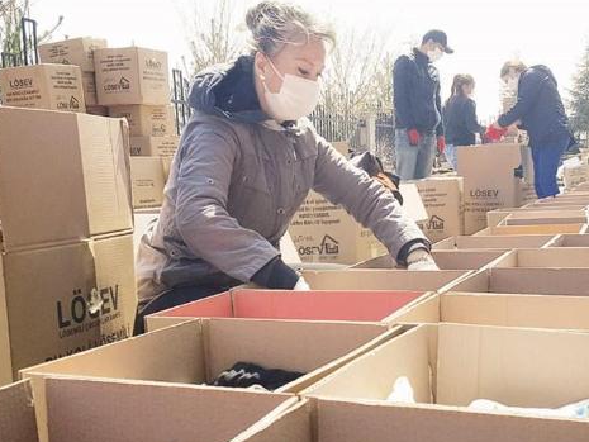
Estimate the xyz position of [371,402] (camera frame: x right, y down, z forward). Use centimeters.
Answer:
(10, 23, 89)

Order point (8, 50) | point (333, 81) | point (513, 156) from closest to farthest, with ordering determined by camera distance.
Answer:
point (513, 156), point (8, 50), point (333, 81)

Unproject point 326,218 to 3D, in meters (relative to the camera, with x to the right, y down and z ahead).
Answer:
(0.18, -0.01, 4.09)

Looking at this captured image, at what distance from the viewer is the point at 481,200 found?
521cm

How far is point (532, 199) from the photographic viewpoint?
227 inches

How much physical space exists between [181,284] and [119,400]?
1278 mm

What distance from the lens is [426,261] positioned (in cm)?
232

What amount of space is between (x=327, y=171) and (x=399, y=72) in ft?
13.3

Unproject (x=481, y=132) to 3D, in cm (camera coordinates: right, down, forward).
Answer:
(253, -120, 962)

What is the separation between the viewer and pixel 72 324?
1899 mm

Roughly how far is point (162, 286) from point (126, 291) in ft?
0.76

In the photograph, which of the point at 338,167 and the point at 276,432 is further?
the point at 338,167

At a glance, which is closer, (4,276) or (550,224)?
(4,276)

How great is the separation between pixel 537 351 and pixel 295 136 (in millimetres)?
1418

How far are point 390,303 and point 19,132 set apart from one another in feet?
3.13

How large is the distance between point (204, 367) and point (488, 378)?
60 cm

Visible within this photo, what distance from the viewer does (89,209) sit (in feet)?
6.46

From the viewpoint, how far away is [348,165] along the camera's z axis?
8.91 ft

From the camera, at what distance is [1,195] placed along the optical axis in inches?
64.5

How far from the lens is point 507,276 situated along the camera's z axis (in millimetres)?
1997

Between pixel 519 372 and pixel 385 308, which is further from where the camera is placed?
pixel 385 308

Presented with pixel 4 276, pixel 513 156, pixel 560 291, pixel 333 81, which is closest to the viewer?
pixel 4 276

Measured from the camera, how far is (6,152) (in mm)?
1664
